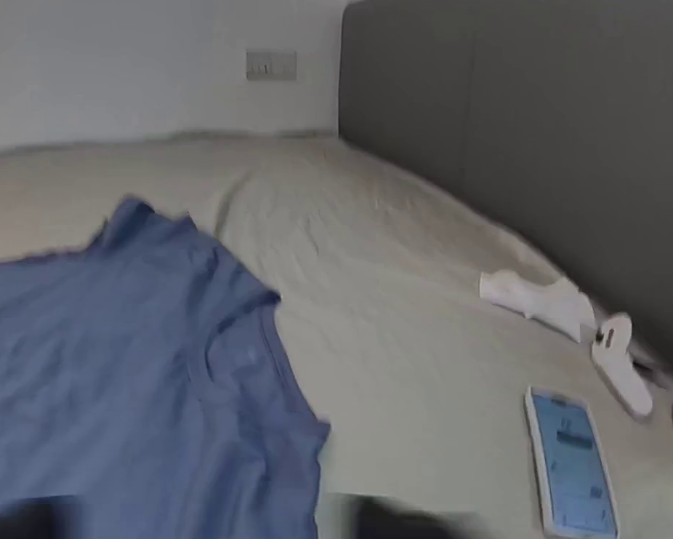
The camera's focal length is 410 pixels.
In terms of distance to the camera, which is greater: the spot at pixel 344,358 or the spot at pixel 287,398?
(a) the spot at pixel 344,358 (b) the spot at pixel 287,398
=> a
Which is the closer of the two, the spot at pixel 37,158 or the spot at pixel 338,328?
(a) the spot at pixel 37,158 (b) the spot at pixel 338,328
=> b
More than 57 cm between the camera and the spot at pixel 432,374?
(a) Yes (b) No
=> b
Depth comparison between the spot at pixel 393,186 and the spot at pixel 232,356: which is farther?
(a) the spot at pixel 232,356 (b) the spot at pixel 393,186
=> b
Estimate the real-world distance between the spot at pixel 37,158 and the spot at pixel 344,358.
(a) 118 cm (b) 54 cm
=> a
